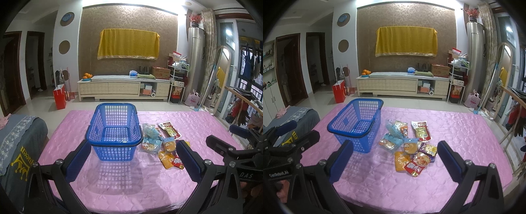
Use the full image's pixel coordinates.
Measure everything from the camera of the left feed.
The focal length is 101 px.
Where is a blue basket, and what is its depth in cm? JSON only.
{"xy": [113, 131], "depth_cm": 48.1}
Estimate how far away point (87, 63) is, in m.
1.696
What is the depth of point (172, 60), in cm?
165.0
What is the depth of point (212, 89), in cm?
193.6
